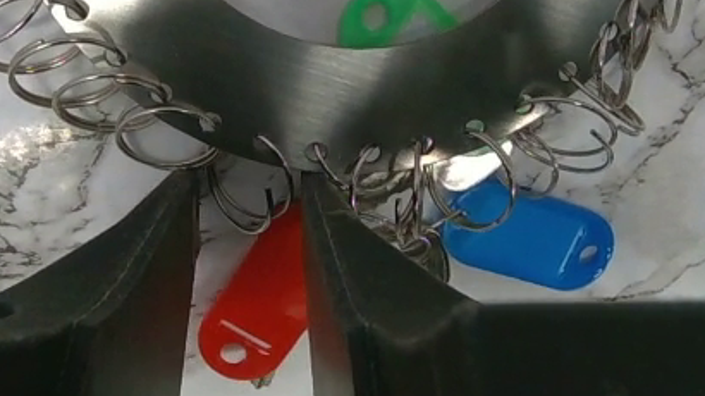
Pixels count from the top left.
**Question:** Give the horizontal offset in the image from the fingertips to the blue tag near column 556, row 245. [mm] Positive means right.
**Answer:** 76

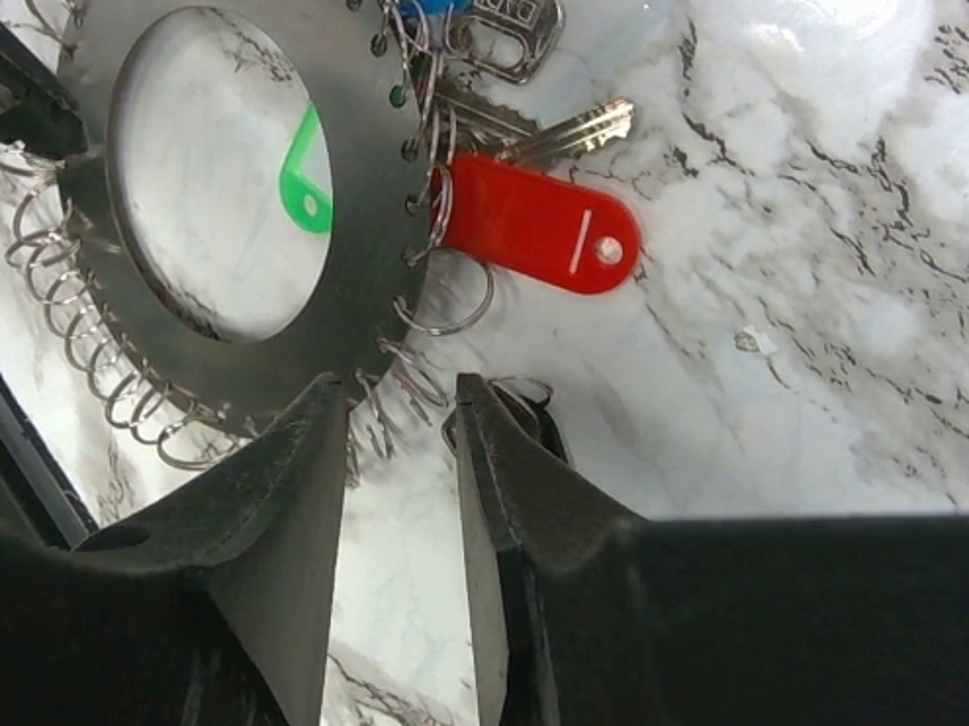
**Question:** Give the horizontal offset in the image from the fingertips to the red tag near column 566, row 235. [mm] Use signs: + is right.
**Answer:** 35

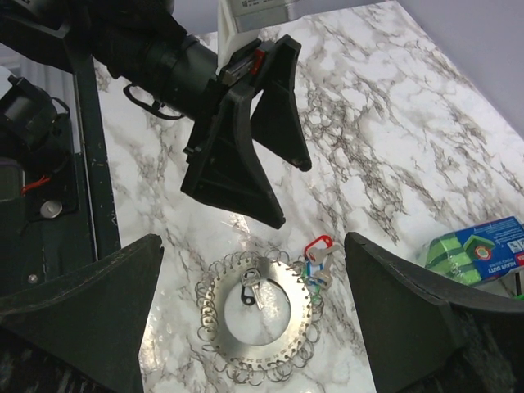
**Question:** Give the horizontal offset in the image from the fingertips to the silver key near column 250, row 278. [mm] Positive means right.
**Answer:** -12

